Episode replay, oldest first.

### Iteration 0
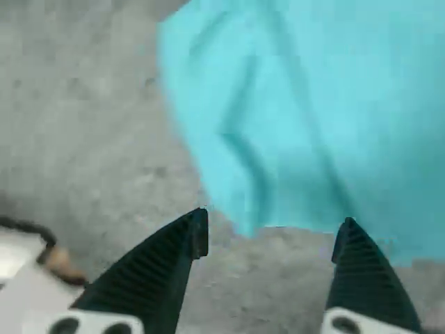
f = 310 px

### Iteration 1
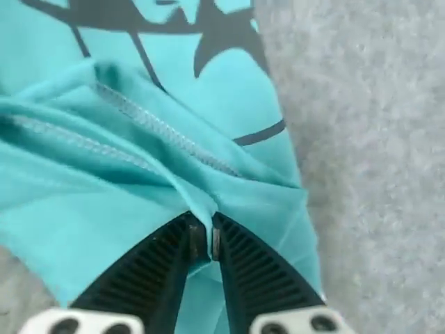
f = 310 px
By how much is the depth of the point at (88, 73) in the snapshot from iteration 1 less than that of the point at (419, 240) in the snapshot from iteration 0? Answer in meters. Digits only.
0.067
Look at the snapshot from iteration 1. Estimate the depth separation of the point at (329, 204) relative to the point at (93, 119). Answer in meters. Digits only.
0.052

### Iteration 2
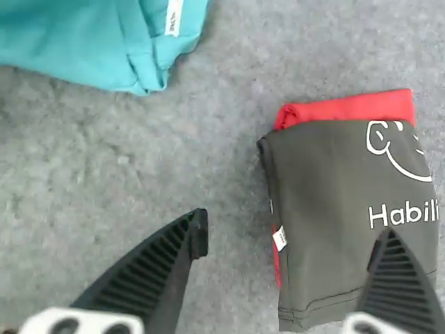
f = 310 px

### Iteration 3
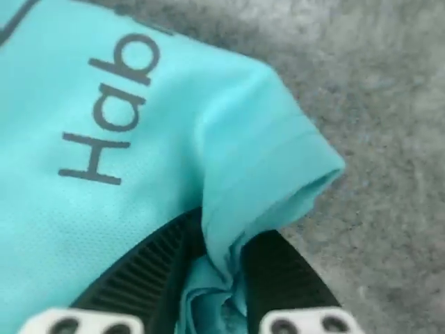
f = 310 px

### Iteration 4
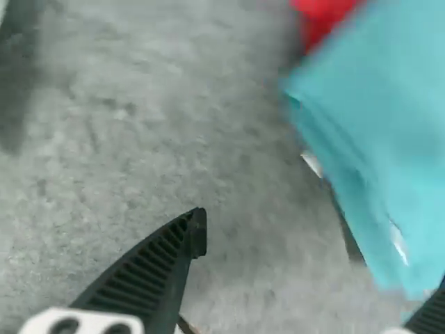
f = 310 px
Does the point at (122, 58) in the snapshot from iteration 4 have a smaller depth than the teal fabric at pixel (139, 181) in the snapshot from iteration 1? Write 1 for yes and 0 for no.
0
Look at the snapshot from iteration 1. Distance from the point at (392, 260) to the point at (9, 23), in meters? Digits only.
0.232
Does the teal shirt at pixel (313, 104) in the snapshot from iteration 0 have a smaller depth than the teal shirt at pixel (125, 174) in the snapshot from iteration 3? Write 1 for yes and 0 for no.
0
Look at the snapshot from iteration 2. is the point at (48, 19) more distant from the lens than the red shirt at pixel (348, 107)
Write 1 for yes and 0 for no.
0
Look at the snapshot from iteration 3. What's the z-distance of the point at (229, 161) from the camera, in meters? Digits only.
0.098
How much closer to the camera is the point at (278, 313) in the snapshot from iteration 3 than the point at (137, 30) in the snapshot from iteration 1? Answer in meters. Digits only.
0.052
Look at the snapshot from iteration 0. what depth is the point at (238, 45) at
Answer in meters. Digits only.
0.145
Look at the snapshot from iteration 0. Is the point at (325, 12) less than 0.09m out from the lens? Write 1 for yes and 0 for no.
0
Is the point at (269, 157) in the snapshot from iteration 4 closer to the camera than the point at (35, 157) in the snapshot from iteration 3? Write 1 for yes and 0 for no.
0
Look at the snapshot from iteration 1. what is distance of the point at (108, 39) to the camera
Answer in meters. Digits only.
0.123
